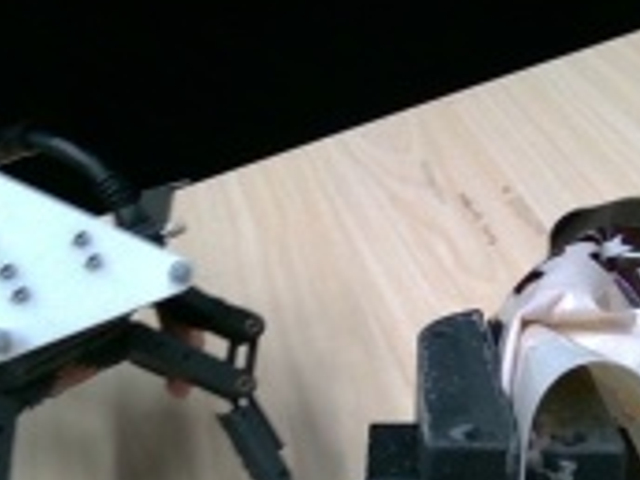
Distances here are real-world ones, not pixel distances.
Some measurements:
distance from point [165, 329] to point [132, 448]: 10 centimetres
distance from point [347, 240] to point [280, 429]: 13 centimetres
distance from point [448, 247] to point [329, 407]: 12 centimetres
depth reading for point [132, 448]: 38 centimetres
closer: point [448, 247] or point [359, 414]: Point [359, 414]
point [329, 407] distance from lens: 37 centimetres
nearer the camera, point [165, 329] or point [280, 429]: Point [165, 329]
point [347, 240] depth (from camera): 46 centimetres
